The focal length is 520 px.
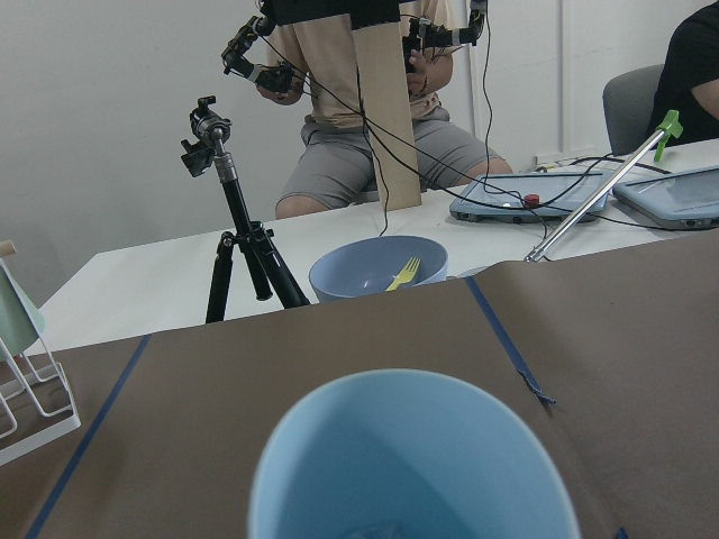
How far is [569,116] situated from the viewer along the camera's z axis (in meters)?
2.442

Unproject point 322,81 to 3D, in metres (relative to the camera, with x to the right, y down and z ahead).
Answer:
(-0.105, -0.542, 1.481)

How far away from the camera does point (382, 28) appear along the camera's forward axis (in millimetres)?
1050

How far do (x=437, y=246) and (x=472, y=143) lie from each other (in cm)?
74.7

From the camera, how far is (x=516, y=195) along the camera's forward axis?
1044 millimetres

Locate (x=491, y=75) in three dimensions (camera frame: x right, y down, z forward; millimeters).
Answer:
(587, -880, 2335)

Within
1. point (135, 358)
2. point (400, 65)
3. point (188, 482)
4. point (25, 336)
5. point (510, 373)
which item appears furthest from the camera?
point (400, 65)

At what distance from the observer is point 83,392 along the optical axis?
0.548 m

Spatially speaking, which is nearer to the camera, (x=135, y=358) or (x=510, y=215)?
(x=135, y=358)

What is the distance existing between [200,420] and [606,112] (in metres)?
1.603

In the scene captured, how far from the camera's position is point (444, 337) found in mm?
526

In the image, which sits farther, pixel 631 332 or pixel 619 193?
pixel 619 193

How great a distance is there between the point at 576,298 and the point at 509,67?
2060 millimetres

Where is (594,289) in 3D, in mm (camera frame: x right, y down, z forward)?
(251, 18, 560)

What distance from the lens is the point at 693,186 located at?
3.132 feet

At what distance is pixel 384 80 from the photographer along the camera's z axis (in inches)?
43.04

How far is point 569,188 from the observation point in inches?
40.50

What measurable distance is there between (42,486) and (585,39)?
8.425 feet

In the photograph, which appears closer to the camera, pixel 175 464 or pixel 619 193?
pixel 175 464

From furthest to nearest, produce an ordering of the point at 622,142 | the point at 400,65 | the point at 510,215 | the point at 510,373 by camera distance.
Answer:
the point at 622,142 → the point at 400,65 → the point at 510,215 → the point at 510,373

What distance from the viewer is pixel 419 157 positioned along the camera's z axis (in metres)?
1.444

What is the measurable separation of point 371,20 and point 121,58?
1.528 meters

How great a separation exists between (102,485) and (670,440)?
431 millimetres
